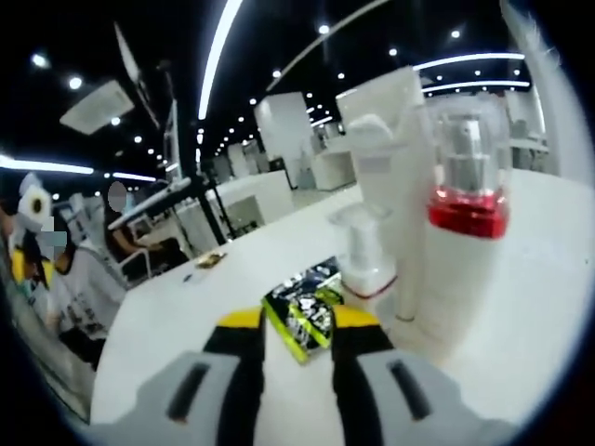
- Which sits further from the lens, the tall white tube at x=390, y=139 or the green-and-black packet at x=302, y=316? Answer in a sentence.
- Of the green-and-black packet at x=302, y=316 and the tall white tube at x=390, y=139, the more remote from the camera is the green-and-black packet.
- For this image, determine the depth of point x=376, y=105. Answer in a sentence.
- From the viewpoint of this photo, point x=376, y=105 is 8 cm away.
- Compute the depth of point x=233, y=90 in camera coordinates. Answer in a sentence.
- Looking through the camera, point x=233, y=90 is about 332 cm away.
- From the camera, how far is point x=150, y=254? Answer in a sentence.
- In this image, the depth of point x=150, y=254 is roughly 111 cm.
